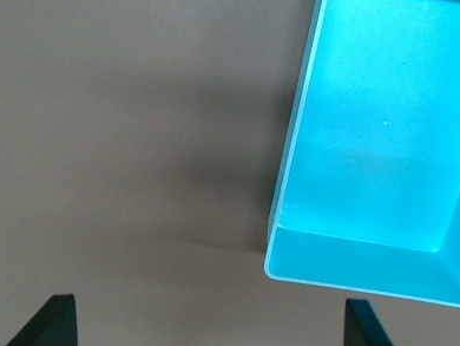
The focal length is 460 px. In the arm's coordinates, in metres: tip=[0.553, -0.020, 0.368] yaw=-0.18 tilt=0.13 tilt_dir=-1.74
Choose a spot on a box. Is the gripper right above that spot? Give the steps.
Box: at (394, 119)
Spot straight below the gripper: (231, 117)
Gap right in the image ≈ 0.185 m
Gap up in the image ≈ -0.004 m
Image right, in the arm's axes = (cos(yaw), sin(yaw)) = (cos(-0.18), sin(-0.18)) = (0.984, -0.179)
Image up, in the arm's axes = (-sin(yaw), cos(yaw)) = (0.179, 0.984)
Move = gap right × image right + gap up × image up = 0.185 × (0.984, -0.179) + (-0.004) × (0.179, 0.984) = (0.181, -0.037) m
Target = tip + move = (0.553, -0.020) + (0.181, -0.037) = (0.734, -0.057) m
Distance to move = √(0.181² + (-0.037)²) = 0.185 m
Lined up (within 0.02 m)? 0.185 ≥ 0.02, so no
